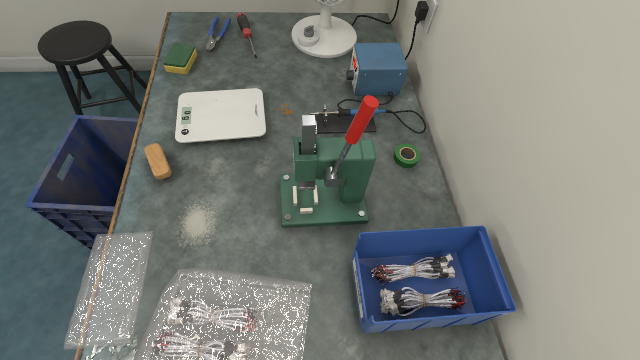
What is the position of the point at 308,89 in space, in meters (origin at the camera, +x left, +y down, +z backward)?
(0.033, -0.258, -0.951)

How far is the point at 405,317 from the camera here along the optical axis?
2.070 feet

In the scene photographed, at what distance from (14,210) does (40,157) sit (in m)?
0.30

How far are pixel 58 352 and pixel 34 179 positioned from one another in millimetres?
841

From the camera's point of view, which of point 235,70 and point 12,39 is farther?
point 12,39

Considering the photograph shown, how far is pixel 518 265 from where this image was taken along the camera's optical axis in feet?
1.93

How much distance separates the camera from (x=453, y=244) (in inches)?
26.39

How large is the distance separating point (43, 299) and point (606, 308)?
173.2 centimetres

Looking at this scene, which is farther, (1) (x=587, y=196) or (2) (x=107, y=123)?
(2) (x=107, y=123)

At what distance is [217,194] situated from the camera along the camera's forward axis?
0.75 m

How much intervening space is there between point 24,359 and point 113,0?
5.347ft

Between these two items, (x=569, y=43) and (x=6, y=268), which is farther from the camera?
(x=6, y=268)

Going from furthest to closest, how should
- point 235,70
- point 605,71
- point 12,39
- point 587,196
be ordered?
point 12,39 > point 235,70 > point 587,196 > point 605,71

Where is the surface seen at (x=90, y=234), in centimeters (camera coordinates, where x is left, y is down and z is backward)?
(87.8, 20.8, -127.8)

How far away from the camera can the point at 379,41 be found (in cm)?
109.0

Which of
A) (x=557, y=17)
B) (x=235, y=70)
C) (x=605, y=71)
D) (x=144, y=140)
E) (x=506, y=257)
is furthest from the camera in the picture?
(x=235, y=70)

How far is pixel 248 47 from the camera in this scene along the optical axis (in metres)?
1.03

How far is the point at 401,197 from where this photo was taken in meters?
0.78

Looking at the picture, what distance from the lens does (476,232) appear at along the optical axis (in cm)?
62.8

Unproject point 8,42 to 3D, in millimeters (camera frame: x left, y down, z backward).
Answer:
(1706, -753, -1829)

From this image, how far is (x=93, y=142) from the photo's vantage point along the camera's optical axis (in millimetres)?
1373

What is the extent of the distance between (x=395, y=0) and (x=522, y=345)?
1.08 meters

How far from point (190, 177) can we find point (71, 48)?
1.17 meters
